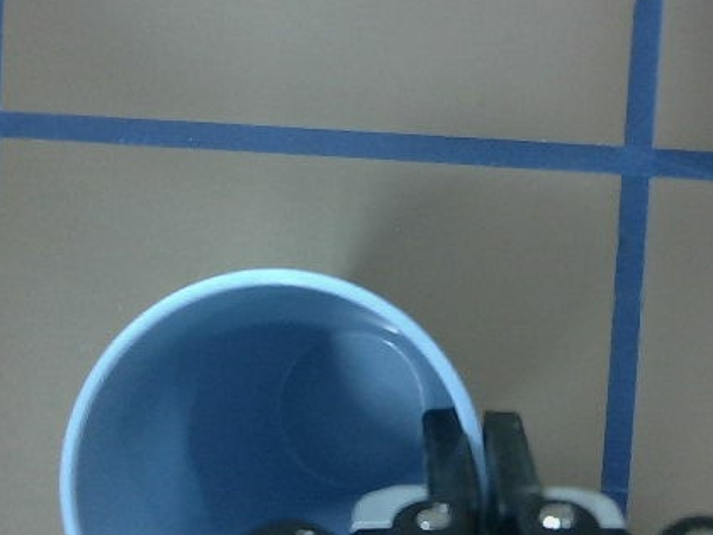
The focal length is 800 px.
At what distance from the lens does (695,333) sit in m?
0.269

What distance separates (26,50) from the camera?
303 mm

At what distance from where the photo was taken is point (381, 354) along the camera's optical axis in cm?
24.6

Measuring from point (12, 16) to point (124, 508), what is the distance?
0.689 feet

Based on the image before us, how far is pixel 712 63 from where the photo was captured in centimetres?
26.4

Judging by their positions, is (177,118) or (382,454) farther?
(177,118)

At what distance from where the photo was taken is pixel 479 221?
0.915ft

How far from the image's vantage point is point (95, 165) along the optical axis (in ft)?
0.987

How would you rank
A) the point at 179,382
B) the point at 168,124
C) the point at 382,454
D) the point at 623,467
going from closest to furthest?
the point at 179,382 < the point at 382,454 < the point at 623,467 < the point at 168,124

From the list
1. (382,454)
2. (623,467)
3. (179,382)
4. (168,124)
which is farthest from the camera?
(168,124)

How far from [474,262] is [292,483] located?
0.323ft

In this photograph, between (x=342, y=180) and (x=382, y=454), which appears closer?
(x=382, y=454)

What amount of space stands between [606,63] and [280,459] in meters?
0.171

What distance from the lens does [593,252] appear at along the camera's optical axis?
273mm

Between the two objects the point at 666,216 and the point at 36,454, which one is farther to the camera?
the point at 36,454

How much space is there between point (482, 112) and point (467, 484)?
0.578ft

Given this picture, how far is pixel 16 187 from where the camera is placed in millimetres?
306

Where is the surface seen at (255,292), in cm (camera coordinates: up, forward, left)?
(-0.5, 17.0, 2.1)

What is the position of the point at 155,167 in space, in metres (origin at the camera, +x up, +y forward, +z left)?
(0.037, 0.297, 0.073)

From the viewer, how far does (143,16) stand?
0.968 ft

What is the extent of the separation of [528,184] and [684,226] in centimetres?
5.6

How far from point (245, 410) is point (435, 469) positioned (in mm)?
102

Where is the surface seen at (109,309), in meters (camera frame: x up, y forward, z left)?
(-0.016, 0.303, 0.091)
